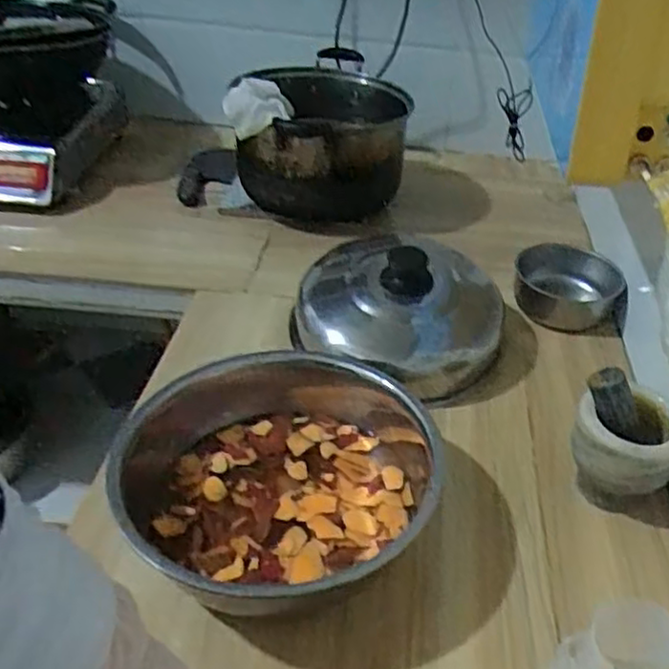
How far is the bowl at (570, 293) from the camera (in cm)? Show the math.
Edge pixels: (513, 287), (627, 287)
Actual size ≈ 15.9 cm
Apparent size = 627 − 513 = 114 px
Focal length ≈ 710 px
Distance from the camera = focal length × actual size / apparent size = 710 × 15.9 / 114 = 99.0 cm
